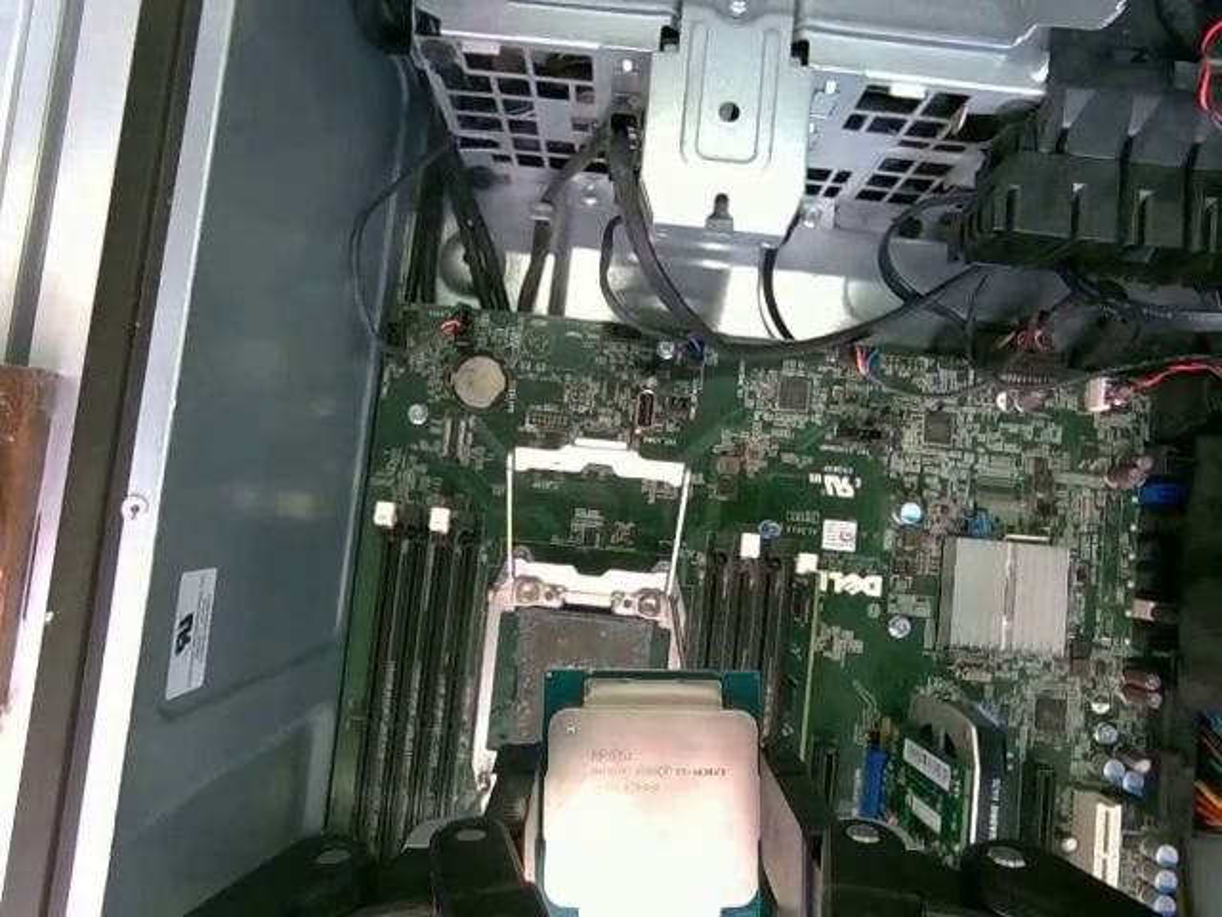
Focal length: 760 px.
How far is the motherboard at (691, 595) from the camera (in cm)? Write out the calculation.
Actual span ≈ 30.2 cm
Edge pixels: (354, 577), (1132, 620)
Apparent span = √((1132 - 354)² + (620 - 577)²) = 779 px
Distance = focal length · actual span / apparent span = 760 · 30.2 / 779 = 29.5 cm
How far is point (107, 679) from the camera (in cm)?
14.3
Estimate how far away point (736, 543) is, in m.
0.289
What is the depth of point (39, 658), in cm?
14.3
